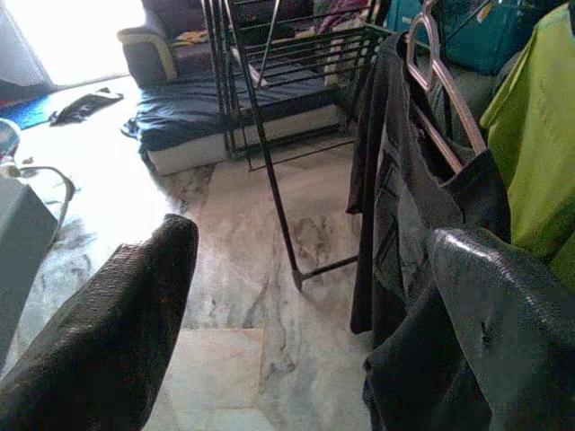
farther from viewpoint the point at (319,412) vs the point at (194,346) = the point at (194,346)
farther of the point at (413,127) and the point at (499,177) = the point at (413,127)
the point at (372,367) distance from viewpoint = 49.1cm
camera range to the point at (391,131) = 49.2cm
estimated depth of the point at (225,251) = 118.2cm
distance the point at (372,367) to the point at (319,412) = 38.6cm
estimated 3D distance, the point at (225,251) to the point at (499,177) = 98.8cm
